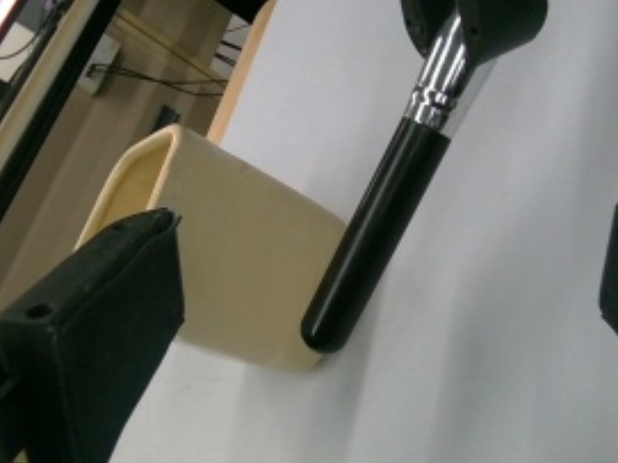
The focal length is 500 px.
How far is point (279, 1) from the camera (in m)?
0.518
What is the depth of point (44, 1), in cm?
157.0
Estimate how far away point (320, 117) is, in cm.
34.9
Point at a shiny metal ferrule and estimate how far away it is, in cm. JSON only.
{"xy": [452, 78], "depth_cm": 14.0}
